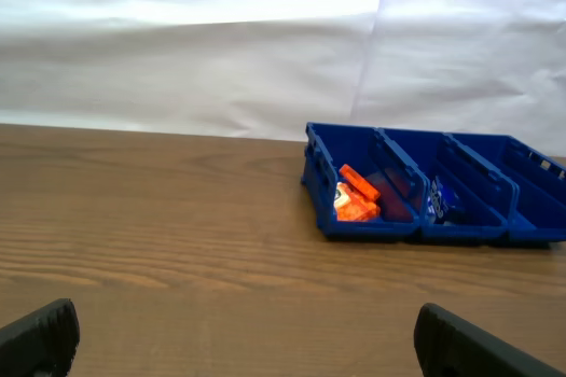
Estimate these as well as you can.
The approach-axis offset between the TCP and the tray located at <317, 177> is 31.4 centimetres.
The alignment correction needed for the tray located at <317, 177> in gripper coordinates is 7.2 centimetres to the right and 9.2 centimetres down.
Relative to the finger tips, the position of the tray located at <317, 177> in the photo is higher.
